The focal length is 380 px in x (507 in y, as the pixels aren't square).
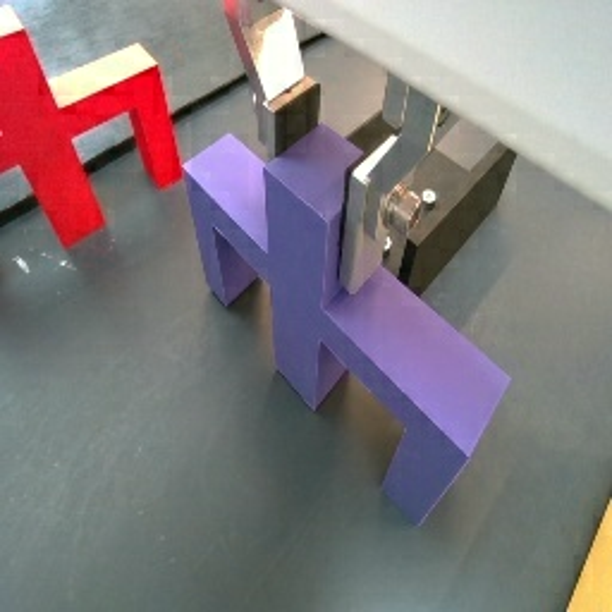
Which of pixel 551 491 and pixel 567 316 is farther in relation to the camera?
pixel 567 316

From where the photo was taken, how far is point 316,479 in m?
0.18

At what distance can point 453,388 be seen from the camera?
0.13 metres

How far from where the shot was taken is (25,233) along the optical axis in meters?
0.26

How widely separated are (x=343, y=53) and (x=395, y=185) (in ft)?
1.04

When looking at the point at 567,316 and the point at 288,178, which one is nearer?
the point at 288,178

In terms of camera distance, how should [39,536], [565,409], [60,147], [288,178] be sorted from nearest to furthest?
[288,178] < [39,536] < [565,409] < [60,147]

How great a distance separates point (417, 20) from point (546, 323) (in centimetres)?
20.8

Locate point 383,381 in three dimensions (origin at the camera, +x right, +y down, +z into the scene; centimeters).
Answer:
(3.3, 2.1, 14.4)

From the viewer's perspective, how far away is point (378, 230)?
12.7 cm

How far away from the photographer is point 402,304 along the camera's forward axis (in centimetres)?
15.5

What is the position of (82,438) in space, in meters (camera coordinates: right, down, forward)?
(-0.111, 0.050, 0.191)

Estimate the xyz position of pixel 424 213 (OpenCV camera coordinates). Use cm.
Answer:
(8.7, -4.9, 25.8)

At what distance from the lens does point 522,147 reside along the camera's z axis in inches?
2.48

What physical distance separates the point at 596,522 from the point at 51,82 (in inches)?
13.54

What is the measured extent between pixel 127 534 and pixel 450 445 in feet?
0.47

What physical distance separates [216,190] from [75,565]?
14.4 cm

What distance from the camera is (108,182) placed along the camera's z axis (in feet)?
0.94

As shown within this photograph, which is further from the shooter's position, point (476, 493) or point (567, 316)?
point (567, 316)

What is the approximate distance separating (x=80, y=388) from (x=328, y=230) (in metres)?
0.16

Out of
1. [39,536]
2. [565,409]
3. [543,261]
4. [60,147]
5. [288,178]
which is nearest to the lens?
[288,178]

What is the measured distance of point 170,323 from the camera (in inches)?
8.84

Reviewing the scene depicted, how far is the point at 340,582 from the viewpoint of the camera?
6.31 inches
